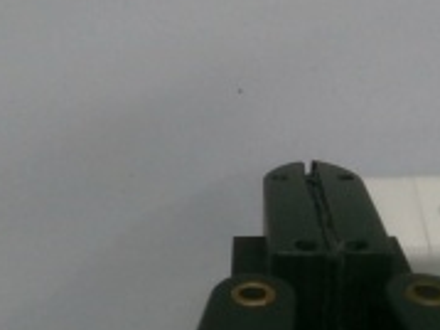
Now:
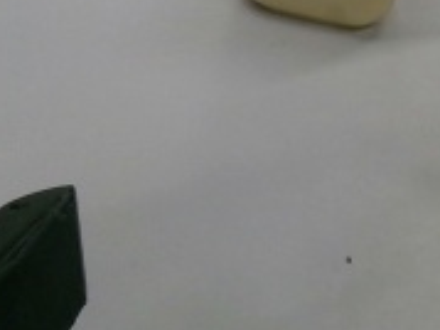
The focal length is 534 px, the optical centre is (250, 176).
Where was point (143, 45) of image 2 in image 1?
out of view
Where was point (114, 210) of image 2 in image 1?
out of view
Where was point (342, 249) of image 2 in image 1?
out of view
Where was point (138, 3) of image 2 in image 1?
out of view
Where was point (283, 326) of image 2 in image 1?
out of view
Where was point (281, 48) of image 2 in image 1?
out of view
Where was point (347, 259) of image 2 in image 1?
out of view
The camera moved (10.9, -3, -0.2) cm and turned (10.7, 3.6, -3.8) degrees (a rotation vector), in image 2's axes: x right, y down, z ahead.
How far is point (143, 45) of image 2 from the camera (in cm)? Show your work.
Same point in image 1: out of view, so can't triangulate
Estimated depth ~ 24.8 cm
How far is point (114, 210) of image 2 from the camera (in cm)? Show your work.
Same point in image 1: out of view, so can't triangulate
Estimated depth ~ 17.9 cm
